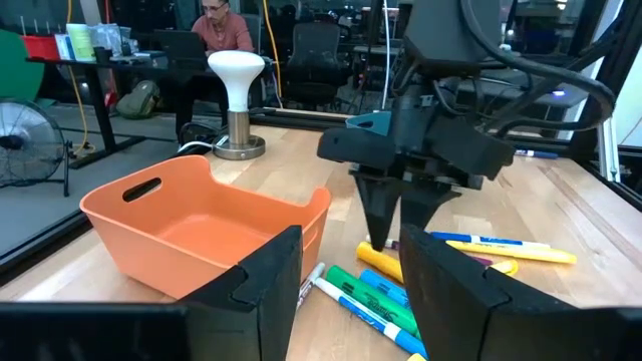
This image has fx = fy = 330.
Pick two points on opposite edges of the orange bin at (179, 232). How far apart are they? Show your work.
Actual size ≈ 19.9 cm
Edge pixels: (102, 239), (328, 206)
Apparent size = √((328 − 102)² + (239 − 206)²) = 228 px
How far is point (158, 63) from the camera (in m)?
2.169
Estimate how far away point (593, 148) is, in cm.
65.1
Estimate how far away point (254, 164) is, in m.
0.574
